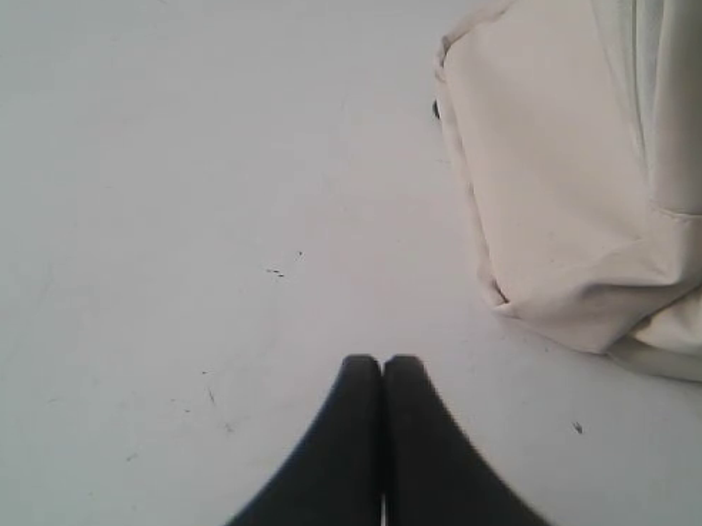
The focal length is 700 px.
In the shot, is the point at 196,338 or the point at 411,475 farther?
the point at 196,338

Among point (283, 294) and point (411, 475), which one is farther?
point (283, 294)

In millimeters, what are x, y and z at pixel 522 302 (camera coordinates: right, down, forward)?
(68, 16, 279)

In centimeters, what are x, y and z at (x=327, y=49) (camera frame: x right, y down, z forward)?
(-1.6, -14.8, 48.0)

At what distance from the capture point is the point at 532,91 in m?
0.322

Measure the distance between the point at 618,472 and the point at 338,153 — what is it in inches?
8.64

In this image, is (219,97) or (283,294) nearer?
(283,294)

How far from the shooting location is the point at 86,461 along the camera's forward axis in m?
0.259

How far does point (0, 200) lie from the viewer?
14.70 inches

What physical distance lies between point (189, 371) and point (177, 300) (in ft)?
0.136

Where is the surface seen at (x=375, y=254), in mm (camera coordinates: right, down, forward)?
(12, -4, 329)

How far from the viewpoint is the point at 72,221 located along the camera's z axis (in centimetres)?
35.8

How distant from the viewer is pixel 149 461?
25.7 centimetres

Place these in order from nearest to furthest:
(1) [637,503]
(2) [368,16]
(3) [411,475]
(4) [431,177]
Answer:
(3) [411,475]
(1) [637,503]
(4) [431,177]
(2) [368,16]

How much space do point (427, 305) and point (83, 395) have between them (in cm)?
14.2

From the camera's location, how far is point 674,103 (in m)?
0.199

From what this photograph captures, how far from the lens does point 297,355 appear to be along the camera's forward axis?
0.288 m

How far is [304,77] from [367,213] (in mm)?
146

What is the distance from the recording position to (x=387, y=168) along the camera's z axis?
377mm

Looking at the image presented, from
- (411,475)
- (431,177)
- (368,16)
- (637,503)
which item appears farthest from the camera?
(368,16)

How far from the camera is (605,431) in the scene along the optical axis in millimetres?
256

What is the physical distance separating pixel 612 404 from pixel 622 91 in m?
0.116

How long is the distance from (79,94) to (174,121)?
0.077 metres
